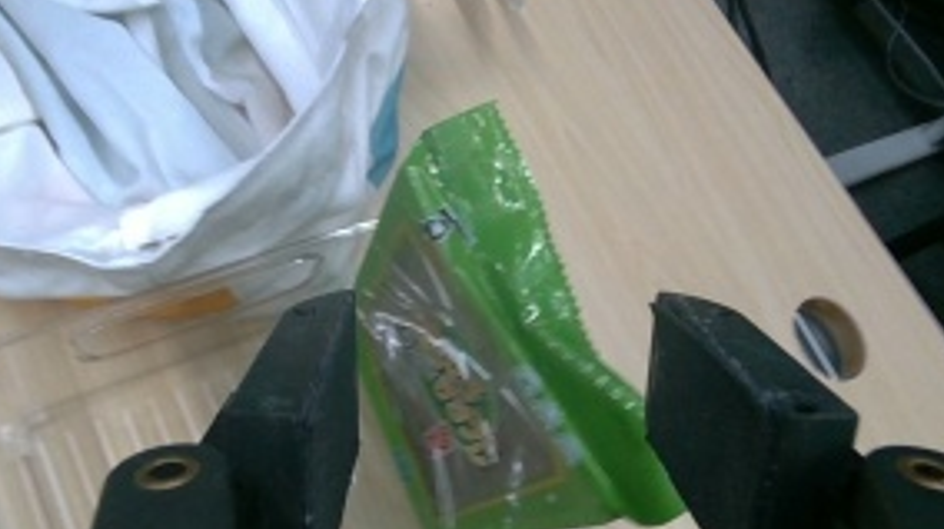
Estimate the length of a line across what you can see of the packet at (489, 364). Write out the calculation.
Actual size ≈ 10.8 cm
Edge pixels: (406, 161), (557, 527)
Size in pixels = √((557 − 406)² + (527 − 161)²) = 396 px
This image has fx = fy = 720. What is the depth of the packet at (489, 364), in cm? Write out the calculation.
Distance from the camera = focal length × actual size ÷ size in pixels = 720 × 10.8 ÷ 396 = 19.6 cm
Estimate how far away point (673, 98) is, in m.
0.434
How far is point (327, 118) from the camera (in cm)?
23.3
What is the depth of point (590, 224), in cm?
37.9
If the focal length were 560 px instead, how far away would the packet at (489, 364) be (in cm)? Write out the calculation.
Distance from the camera = focal length × actual size ÷ size in pixels = 560 × 10.8 ÷ 396 = 15.3 cm
